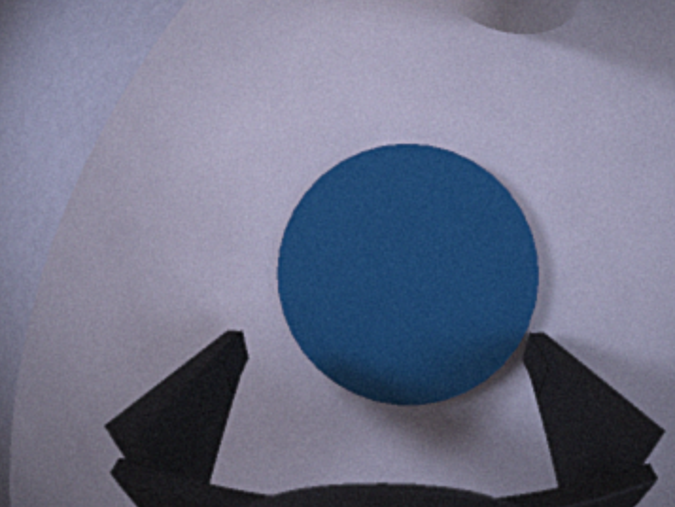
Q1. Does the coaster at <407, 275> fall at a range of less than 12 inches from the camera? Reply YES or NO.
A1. YES.

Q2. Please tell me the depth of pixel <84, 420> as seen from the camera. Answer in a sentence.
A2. In this image, the depth of pixel <84, 420> is roughly 7.8 inches.

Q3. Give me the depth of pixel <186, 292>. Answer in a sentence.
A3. Along the camera's viewing axis, pixel <186, 292> is 6.5 inches out.

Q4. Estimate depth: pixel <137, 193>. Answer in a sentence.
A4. The camera sees pixel <137, 193> at a depth of 6.8 inches.

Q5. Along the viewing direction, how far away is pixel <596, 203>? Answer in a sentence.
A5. Seen from the camera, pixel <596, 203> lies at a depth of 4.4 inches.

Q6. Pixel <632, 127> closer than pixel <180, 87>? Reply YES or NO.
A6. YES.

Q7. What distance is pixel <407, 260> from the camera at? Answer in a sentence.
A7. The estimated depth of pixel <407, 260> from the camera is 5.1 inches.

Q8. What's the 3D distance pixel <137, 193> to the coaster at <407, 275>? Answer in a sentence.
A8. Pixel <137, 193> and the coaster at <407, 275> sit about 5.5 inches from each other.

